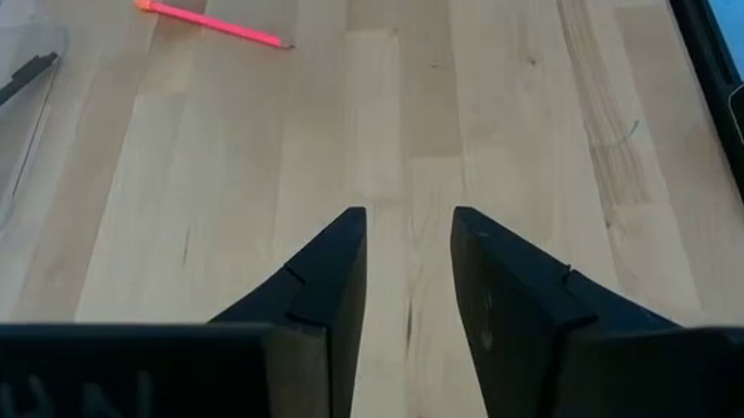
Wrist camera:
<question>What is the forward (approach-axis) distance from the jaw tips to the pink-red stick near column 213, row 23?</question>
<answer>about 37.6 cm</answer>
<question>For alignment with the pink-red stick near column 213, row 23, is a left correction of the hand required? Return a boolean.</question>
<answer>true</answer>
